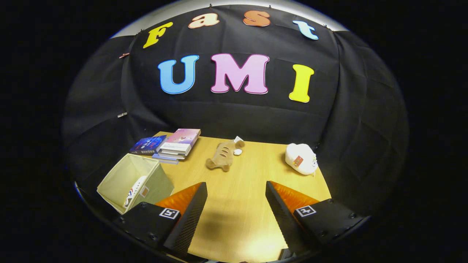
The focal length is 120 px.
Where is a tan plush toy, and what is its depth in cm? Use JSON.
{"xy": [223, 155], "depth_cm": 53.9}
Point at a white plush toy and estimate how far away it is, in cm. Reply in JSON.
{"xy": [302, 159], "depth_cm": 43.7}
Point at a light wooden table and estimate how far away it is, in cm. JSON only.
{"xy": [241, 219], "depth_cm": 29.9}
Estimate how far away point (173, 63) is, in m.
0.603
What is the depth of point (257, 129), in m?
0.821
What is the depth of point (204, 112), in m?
0.797
